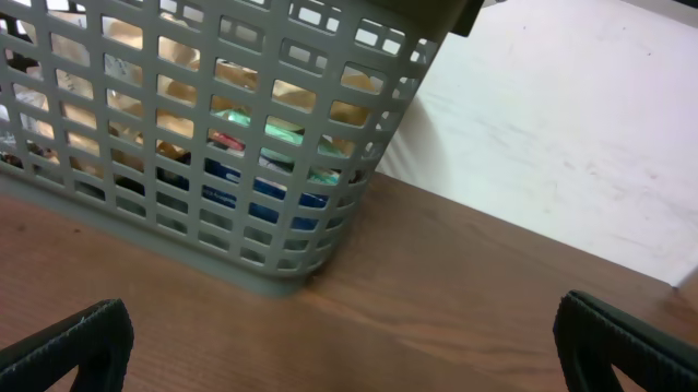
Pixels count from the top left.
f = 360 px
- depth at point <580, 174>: 56.8cm
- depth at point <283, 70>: 18.9cm
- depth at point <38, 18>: 20.1cm
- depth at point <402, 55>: 18.3cm
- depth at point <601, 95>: 51.5cm
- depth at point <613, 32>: 47.9cm
